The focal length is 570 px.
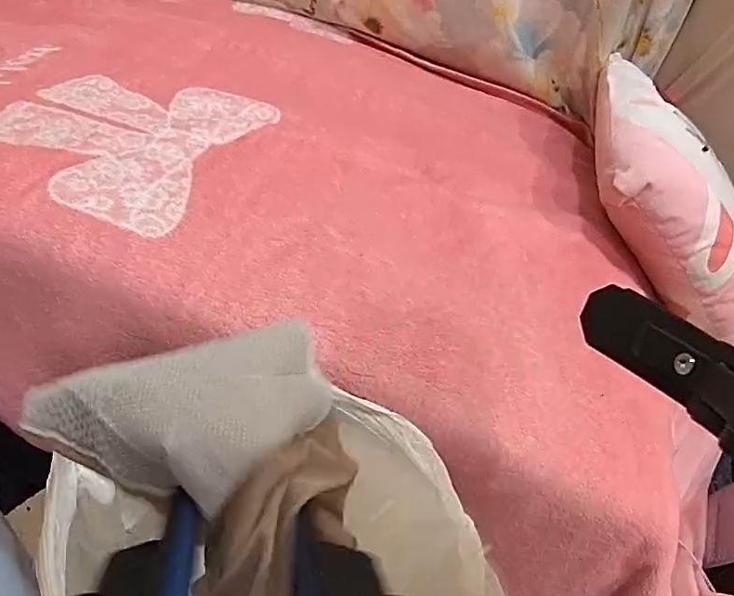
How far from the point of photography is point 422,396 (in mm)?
370

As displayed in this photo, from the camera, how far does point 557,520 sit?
0.385 metres

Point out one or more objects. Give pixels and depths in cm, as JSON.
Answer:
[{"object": "embossed paper tissue", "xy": [177, 400], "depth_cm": 11.5}, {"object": "pink blanket", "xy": [232, 233], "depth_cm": 41.2}]

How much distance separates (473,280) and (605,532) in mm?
230

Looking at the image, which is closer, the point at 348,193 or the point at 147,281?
the point at 147,281

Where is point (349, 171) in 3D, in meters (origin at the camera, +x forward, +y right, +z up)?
(0.538, -0.014, 0.121)

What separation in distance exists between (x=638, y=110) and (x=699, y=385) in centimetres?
65.6

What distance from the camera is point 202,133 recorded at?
50.1cm

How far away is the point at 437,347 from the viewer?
0.405 meters

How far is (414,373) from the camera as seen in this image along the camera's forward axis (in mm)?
378

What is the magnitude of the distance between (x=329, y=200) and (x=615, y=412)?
0.300 meters

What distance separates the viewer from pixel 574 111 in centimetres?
89.2

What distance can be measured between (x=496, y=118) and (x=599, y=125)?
16.0 cm

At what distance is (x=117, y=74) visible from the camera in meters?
0.541

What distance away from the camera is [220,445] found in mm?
112

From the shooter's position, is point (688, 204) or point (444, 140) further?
point (444, 140)

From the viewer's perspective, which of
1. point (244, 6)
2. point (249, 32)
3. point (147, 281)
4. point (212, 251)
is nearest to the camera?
point (147, 281)

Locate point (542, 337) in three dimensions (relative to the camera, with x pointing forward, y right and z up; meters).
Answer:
(0.461, 0.147, -0.030)
